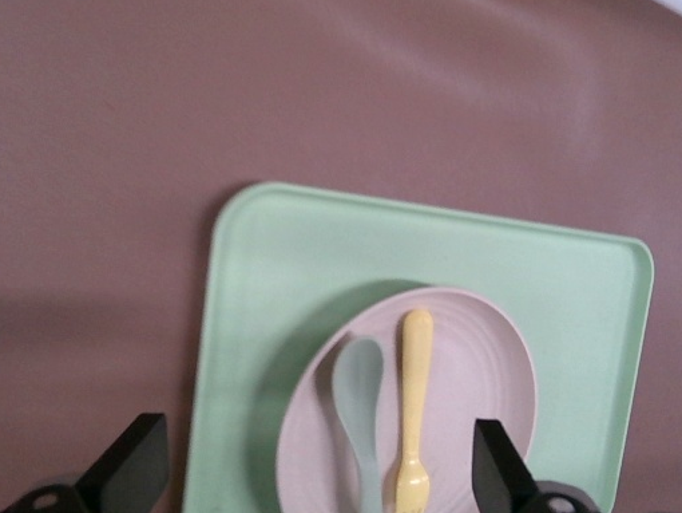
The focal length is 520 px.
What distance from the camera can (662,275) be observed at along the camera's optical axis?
0.452 meters

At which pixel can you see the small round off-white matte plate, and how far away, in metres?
[483,381], 0.357 metres

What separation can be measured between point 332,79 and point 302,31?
3.1cm

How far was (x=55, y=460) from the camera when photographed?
26.7 centimetres

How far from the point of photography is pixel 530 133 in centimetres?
37.3

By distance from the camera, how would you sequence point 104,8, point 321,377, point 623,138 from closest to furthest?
point 104,8, point 321,377, point 623,138

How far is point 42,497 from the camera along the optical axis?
0.108 meters

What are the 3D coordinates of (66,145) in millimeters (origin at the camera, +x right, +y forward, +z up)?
(-133, 252, 54)

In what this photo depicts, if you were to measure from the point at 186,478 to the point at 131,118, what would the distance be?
0.198 m

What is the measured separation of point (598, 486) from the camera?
43.1 cm

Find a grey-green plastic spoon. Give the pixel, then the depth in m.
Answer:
[361, 433], 0.326 m

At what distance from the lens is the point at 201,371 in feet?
0.938

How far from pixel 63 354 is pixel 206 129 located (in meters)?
0.136

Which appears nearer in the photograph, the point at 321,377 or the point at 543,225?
the point at 321,377

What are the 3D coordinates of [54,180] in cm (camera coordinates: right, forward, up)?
(-13.9, 25.2, 3.7)

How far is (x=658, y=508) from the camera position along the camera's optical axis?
48.2 cm

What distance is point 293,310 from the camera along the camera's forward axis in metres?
0.306

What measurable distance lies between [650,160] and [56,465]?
47.9 centimetres

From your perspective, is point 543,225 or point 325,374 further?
point 543,225

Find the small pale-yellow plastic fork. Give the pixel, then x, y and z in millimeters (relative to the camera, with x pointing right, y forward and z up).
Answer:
[412,421], at (46, 332, -105)
